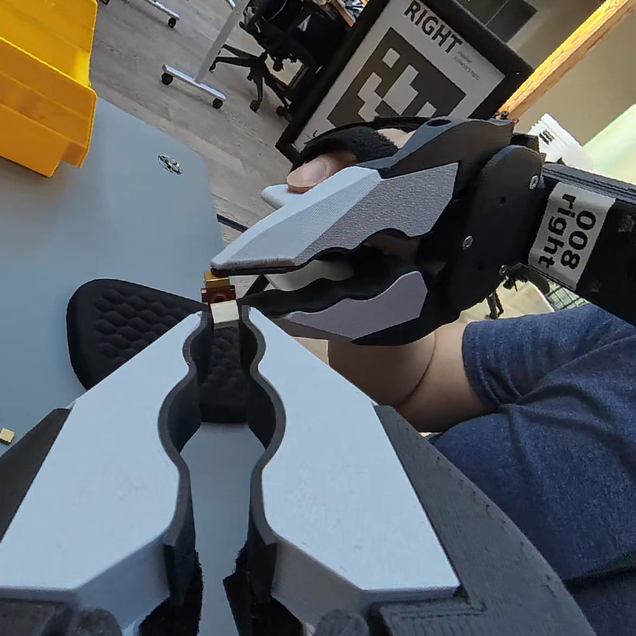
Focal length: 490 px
Query: Give me the depth of pixel 616,19. (Unit: m) Leave out the unit.
Result: 5.13
Query: Give me the depth of pixel 275,56. (Unit: m) Leave out the unit.
Result: 3.39
Query: Give me the depth of pixel 189,127. (Unit: m) Leave out the unit.
Result: 2.59
